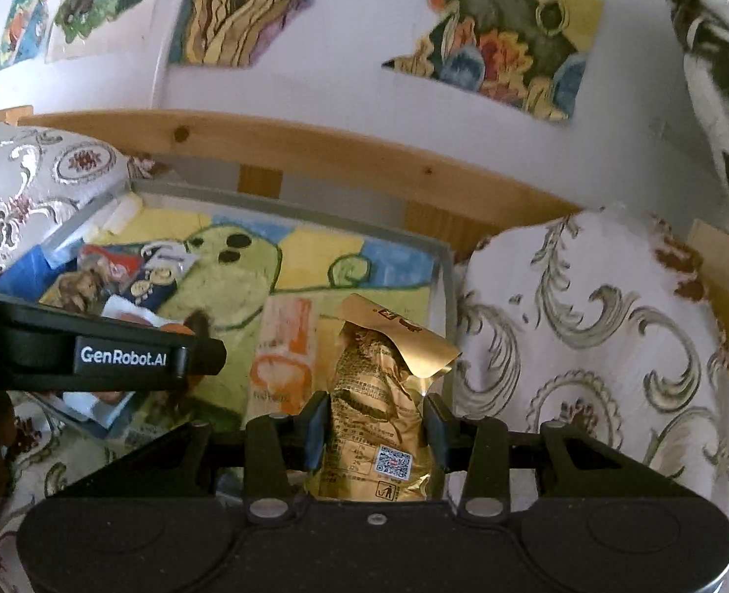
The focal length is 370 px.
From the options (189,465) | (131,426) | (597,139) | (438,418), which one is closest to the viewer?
(189,465)

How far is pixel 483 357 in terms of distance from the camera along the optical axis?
0.791ft

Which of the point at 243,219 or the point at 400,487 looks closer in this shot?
the point at 400,487

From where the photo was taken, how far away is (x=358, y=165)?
367 millimetres

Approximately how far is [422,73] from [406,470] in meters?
0.416

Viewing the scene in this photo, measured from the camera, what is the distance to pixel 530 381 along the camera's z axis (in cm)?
22.1

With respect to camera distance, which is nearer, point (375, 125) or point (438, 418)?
point (438, 418)

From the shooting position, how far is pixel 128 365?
88 millimetres

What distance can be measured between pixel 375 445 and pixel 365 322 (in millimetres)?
53

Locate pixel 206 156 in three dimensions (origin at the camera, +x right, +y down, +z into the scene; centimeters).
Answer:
(-18.2, -16.2, 37.3)

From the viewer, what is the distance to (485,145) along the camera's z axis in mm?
402

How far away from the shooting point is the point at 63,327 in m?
0.065

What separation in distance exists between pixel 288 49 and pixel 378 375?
41.5 cm

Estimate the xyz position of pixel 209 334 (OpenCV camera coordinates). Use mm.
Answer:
(-106, 25, 235)

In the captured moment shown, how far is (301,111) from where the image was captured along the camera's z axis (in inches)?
15.94

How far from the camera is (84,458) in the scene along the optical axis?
0.510ft

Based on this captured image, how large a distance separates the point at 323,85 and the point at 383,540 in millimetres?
453

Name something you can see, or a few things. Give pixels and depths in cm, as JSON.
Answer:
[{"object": "crinkled gold foil snack packet", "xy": [373, 416], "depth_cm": 13.1}]
